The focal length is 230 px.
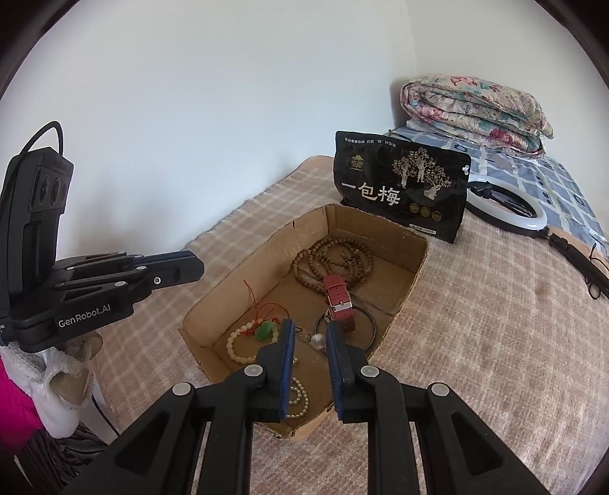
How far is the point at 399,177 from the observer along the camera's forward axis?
33.7 centimetres

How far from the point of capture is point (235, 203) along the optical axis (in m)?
0.507

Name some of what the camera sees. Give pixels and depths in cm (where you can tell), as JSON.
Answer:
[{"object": "red watch strap", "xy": [338, 301], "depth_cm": 21.9}, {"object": "dark bangle", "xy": [371, 324]}, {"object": "pale bead bracelet", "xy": [238, 343]}]

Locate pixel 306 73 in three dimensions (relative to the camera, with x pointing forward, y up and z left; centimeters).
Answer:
(48.1, 52.1, -0.1)

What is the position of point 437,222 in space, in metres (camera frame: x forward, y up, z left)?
(0.320, 0.066, -0.203)

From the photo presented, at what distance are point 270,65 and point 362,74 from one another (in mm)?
446

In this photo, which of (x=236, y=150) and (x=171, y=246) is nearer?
(x=171, y=246)

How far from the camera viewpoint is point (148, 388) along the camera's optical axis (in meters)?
0.228

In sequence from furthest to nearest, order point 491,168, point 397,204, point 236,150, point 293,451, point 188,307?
point 491,168 → point 236,150 → point 397,204 → point 188,307 → point 293,451

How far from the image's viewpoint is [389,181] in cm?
35.2

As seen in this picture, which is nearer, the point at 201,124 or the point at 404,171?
the point at 404,171

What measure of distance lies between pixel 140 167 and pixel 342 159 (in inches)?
14.44

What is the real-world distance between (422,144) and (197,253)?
0.421 m

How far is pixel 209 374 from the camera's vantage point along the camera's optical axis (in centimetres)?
17.8

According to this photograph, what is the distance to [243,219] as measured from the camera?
462 millimetres

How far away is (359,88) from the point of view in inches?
26.15

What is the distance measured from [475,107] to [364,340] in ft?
3.576

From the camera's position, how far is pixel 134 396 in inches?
8.59
